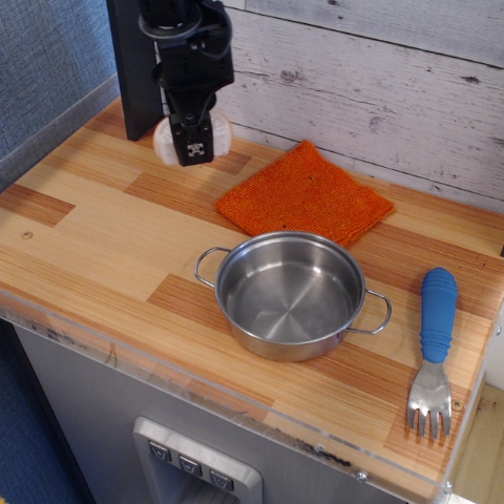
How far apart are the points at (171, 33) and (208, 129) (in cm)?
7.1
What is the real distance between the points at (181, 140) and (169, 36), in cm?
7.4
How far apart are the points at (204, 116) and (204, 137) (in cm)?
1.6
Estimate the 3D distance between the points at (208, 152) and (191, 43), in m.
0.086
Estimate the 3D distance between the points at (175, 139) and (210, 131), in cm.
2.4
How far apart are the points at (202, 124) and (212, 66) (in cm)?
3.9
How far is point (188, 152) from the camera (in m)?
0.465
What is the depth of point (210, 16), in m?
0.407
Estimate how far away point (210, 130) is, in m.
0.442
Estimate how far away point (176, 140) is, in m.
0.441
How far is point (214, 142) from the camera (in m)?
0.453
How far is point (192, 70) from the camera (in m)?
0.423
